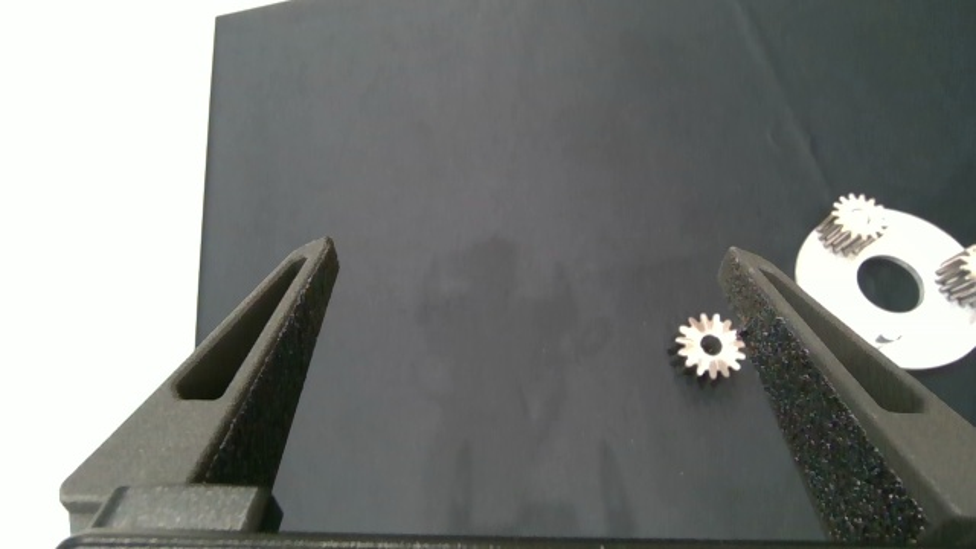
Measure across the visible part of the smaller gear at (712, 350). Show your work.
Actual size ≈ 5.0 cm
Edges: (691, 317), (727, 375)
Size in the image = √((727 − 691)² + (375 − 317)²) = 68 px
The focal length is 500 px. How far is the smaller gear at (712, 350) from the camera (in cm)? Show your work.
Depth = focal length × actual size / size in the image = 500 × 5.0 / 68 = 36.8 cm
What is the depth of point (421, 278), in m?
0.45
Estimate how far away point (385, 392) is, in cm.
41.2
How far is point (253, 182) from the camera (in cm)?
50.0
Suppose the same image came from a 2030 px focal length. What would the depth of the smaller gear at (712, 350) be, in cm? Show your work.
Depth = focal length × actual size / size in the image = 2030 × 5.0 / 68 = 149.3 cm
